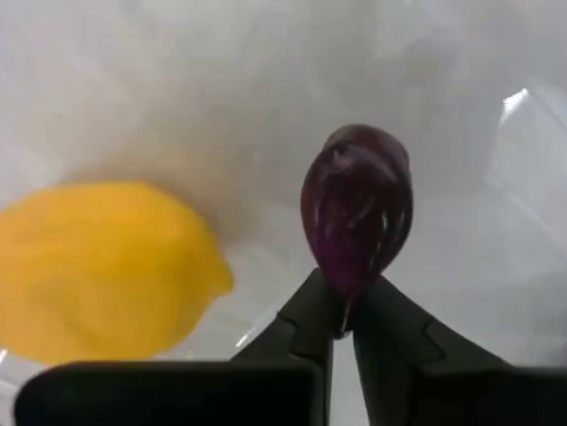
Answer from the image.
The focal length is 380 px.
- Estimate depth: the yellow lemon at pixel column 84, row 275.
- About 9.7 cm.
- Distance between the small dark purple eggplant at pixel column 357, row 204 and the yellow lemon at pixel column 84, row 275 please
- The distance is about 7.0 cm.
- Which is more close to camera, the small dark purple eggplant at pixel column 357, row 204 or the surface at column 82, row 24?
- The small dark purple eggplant at pixel column 357, row 204 is the nearer one.
